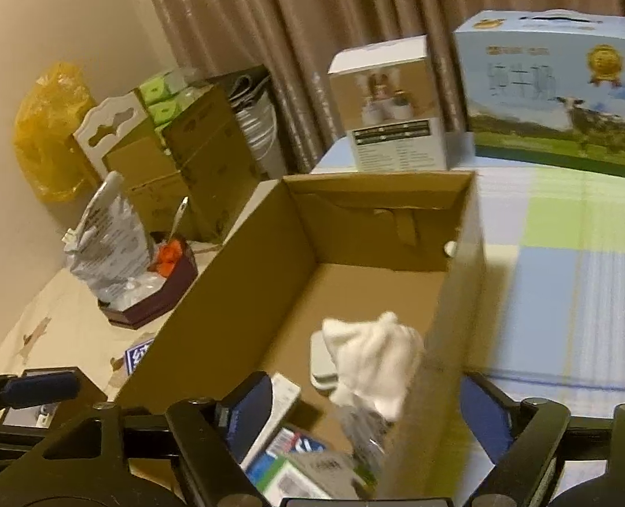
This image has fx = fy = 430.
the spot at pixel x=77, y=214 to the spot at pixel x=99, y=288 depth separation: 42.7 cm
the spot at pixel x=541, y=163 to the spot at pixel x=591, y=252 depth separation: 14.4 cm
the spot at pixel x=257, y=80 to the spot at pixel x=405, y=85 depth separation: 99.4 cm
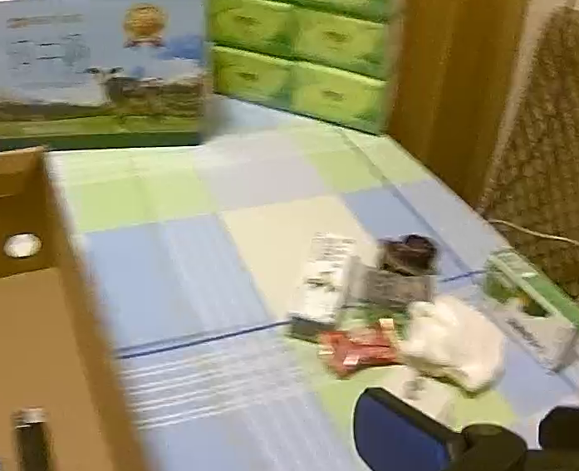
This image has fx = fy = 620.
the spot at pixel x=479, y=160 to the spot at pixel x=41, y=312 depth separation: 77.6 cm
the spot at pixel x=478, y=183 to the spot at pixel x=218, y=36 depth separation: 42.9 cm
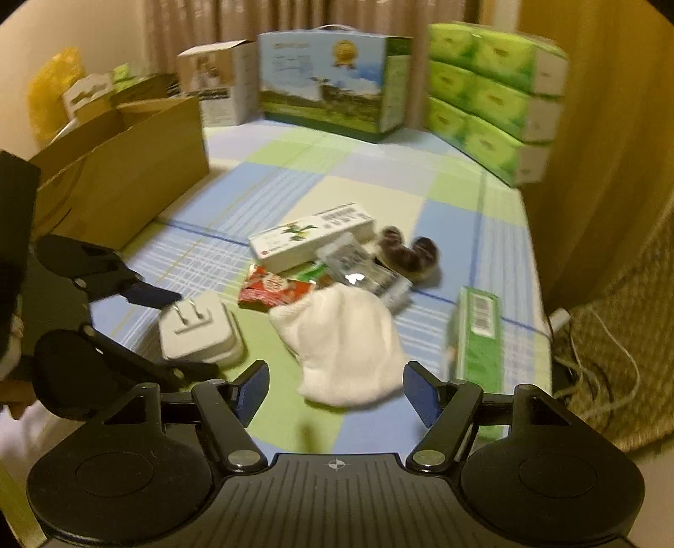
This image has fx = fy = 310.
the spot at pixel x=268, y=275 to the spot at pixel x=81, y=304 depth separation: 13.2 cm
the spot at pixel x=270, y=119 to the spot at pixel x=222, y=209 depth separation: 22.2 cm
